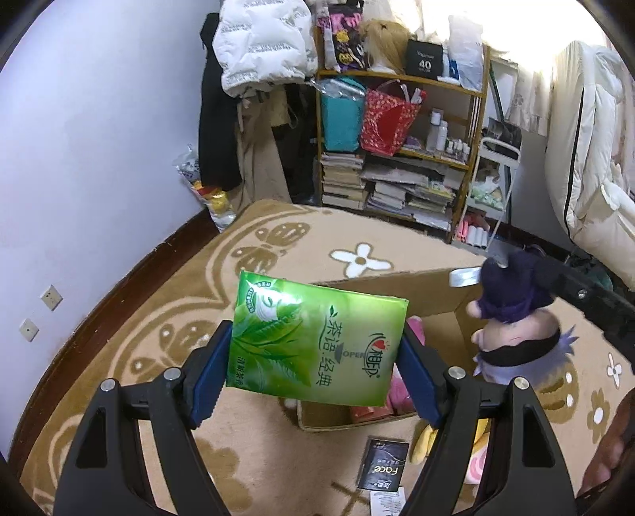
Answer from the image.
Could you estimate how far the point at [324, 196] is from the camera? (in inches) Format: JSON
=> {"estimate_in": 46.5}
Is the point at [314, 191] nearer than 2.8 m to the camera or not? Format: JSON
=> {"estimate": true}
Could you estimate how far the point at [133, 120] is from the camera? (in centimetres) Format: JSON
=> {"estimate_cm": 69.7}
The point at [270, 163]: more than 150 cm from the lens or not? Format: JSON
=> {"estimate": false}
